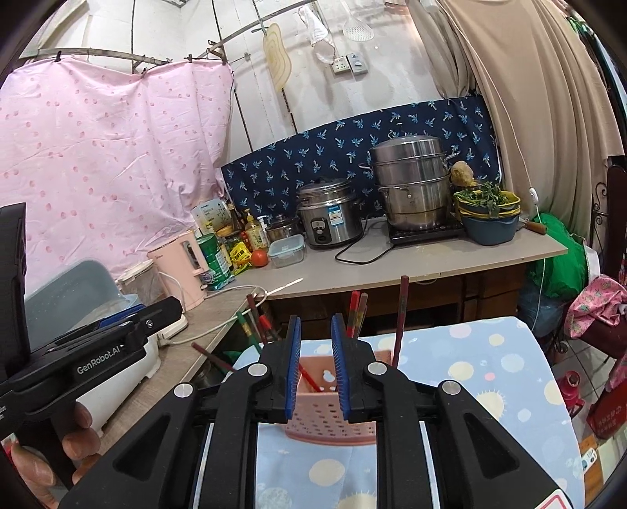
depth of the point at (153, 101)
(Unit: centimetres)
75.9 cm
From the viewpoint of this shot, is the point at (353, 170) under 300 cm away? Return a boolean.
true
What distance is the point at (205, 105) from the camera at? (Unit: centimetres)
99.1 cm
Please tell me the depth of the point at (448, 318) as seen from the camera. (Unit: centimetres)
89.5 cm
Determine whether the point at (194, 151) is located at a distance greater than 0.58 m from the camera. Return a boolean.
true
